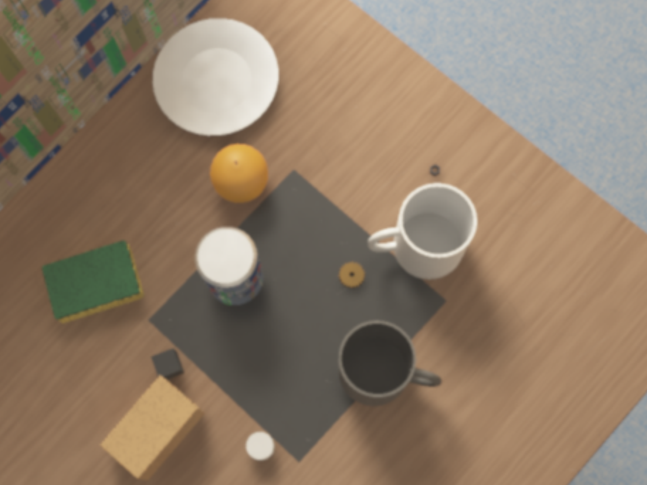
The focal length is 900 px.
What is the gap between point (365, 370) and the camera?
1136 millimetres

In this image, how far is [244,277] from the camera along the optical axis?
1.06 m

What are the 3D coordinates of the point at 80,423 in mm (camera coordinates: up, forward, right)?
(-230, 1125, -310)

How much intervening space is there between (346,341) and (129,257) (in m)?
0.31

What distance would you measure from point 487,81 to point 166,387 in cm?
129.8

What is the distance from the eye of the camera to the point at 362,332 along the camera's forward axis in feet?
3.58

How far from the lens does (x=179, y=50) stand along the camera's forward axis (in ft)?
4.11

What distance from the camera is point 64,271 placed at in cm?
114.8

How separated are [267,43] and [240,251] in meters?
0.33

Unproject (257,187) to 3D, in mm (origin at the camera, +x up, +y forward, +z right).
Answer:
(70, 1158, -85)

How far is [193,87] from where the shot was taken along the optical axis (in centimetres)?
124.6

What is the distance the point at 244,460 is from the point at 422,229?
37.4 cm

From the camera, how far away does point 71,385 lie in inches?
44.83

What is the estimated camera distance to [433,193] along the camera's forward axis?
1.12 metres

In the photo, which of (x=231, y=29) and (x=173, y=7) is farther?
(x=173, y=7)
